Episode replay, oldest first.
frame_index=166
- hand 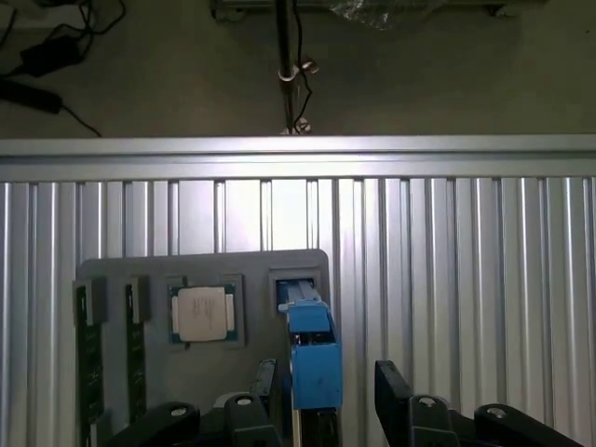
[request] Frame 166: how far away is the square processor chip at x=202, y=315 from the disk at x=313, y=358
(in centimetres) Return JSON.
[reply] {"answer_cm": 15.8}
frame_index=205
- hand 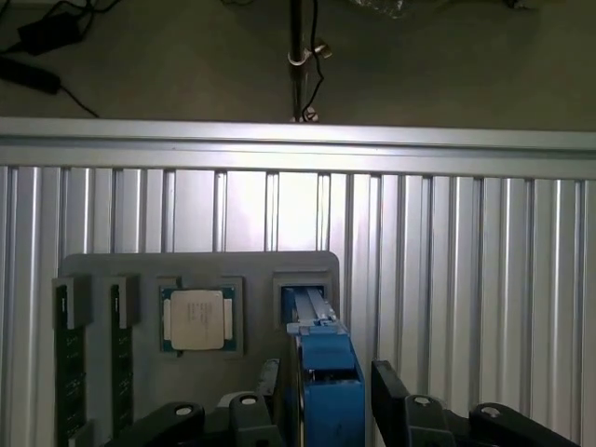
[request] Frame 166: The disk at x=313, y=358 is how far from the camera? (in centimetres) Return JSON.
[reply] {"answer_cm": 14.8}
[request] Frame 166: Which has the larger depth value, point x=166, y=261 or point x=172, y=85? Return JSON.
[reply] {"answer": "point x=172, y=85"}
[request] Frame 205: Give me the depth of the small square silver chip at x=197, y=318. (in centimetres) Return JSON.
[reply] {"answer_cm": 25.4}
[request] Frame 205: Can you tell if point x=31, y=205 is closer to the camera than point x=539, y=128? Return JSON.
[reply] {"answer": true}
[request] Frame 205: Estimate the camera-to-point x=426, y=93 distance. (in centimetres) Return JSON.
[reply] {"answer_cm": 110.3}
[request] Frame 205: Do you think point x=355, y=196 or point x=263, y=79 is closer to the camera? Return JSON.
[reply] {"answer": "point x=355, y=196"}
